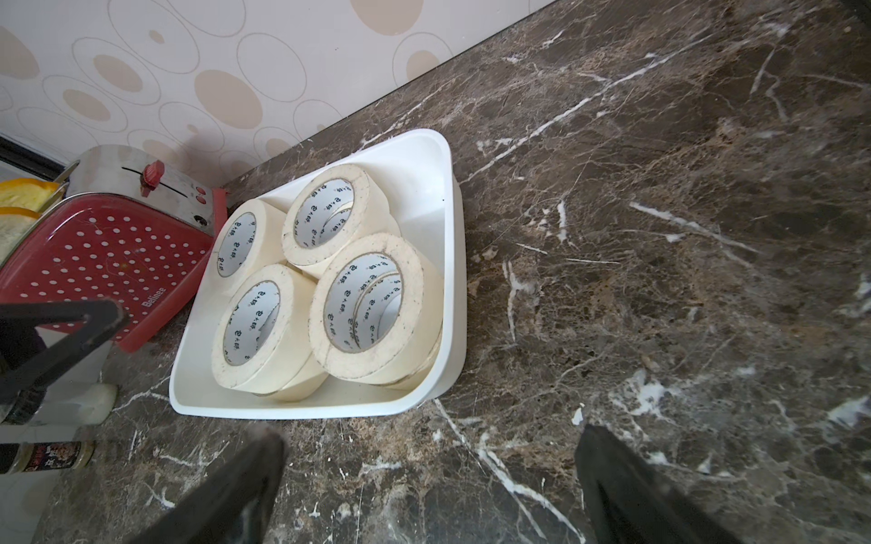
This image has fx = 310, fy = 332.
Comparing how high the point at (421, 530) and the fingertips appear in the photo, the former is lower.
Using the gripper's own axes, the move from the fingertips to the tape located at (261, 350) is 15.7 cm left, 9.4 cm down and 15.1 cm forward.
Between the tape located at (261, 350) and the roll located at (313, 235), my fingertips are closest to the tape.
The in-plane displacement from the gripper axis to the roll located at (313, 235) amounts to 13.7 cm left and 3.1 cm down.
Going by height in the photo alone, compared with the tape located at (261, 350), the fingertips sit lower.
